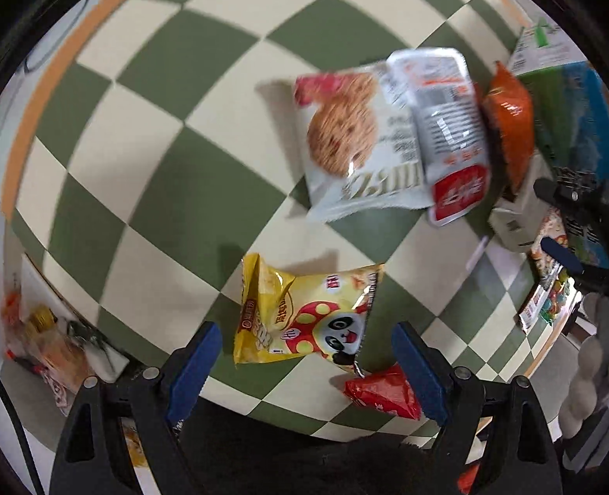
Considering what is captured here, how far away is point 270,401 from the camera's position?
0.616ft

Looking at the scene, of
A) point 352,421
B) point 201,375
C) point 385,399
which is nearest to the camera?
point 201,375

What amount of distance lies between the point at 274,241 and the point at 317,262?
0.106 feet

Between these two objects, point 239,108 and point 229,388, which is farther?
point 229,388

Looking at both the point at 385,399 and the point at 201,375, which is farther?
the point at 385,399

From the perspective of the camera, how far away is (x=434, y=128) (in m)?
0.14

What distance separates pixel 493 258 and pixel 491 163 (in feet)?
0.30

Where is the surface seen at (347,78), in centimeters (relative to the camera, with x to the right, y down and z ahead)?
(2.7, -10.7, 12.2)

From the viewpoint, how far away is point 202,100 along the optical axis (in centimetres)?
12.3

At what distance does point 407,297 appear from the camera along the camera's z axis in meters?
0.18

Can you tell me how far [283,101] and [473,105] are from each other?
0.15 meters

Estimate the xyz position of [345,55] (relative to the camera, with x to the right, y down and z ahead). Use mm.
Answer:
(28, -133, 125)

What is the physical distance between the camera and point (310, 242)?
15.6 centimetres

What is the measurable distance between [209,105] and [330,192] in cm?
9.7

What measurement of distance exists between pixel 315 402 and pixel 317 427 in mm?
52

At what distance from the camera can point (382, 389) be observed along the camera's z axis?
17.8 centimetres

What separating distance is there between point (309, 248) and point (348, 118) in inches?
3.40

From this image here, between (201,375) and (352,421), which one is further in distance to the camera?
(352,421)

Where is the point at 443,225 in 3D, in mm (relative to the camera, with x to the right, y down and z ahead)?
(109, -18, 166)

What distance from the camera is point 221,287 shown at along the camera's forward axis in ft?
0.51

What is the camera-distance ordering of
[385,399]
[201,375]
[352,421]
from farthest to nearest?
1. [352,421]
2. [385,399]
3. [201,375]

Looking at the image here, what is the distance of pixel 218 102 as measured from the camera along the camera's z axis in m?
0.12

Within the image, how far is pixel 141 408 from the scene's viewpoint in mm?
45
